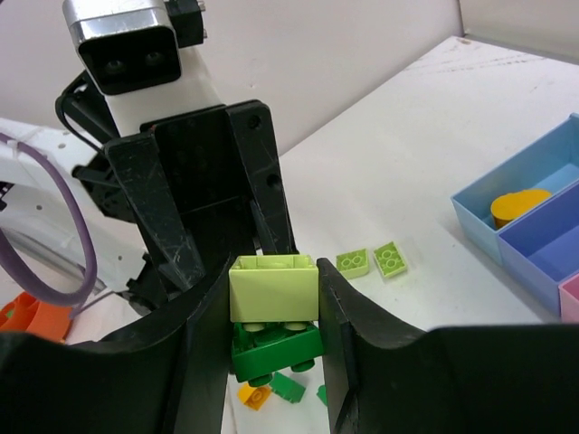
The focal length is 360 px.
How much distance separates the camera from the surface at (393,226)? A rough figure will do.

21 inches

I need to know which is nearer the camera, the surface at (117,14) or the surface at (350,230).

the surface at (117,14)

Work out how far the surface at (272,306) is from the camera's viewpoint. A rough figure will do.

5 inches

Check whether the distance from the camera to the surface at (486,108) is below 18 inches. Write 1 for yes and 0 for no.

0

